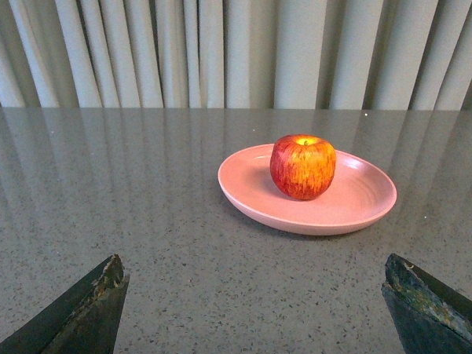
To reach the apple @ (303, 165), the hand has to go right.
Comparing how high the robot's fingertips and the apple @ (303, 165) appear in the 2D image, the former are lower.
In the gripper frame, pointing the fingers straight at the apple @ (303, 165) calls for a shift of 0.076 m right and 0.066 m down.
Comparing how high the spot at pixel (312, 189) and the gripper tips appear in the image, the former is higher.
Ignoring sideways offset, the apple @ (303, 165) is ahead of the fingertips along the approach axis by 0.212 m.
